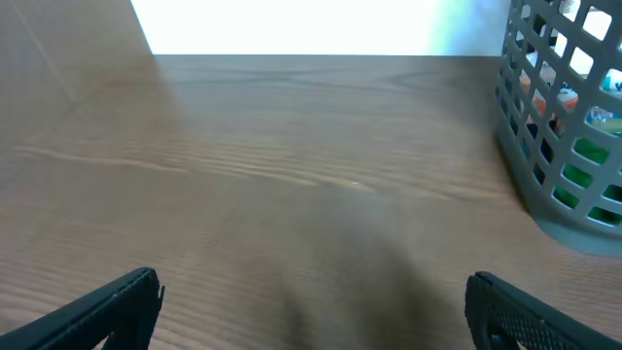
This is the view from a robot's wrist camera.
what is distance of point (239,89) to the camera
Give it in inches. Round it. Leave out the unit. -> 21
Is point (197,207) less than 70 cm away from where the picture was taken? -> yes
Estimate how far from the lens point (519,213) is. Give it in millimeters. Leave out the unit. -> 288
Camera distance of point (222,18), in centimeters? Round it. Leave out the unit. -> 61
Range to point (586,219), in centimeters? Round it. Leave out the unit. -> 23
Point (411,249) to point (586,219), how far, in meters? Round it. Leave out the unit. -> 0.13
